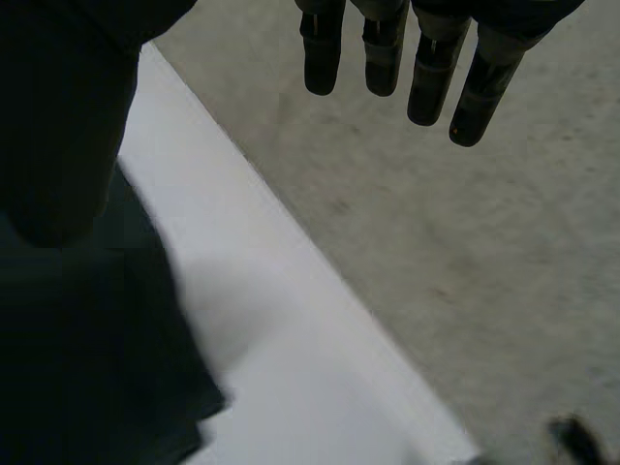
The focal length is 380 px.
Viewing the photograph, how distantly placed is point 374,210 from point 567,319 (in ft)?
1.016

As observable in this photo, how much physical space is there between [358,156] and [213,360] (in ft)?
1.326

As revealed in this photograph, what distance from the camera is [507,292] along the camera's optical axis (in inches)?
21.66

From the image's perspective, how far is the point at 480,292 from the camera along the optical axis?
0.562 metres

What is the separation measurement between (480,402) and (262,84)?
24.04 inches

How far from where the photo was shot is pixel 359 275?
61.6cm

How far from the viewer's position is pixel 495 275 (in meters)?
0.552

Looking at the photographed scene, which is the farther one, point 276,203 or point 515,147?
point 276,203

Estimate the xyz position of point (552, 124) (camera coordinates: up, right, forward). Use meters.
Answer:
(0.141, 0.330, 0.507)

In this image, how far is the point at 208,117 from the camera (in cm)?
64.2

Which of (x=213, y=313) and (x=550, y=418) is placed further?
(x=550, y=418)

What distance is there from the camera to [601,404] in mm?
530

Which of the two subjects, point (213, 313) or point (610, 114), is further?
point (610, 114)

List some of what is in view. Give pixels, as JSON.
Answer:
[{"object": "shorts", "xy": [88, 368]}]

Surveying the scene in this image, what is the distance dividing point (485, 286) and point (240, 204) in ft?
1.222

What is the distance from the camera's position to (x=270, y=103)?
62.7cm

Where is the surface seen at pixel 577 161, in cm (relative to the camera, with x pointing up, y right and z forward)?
(9.1, 36.1, 50.3)

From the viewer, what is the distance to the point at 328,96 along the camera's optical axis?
596 mm
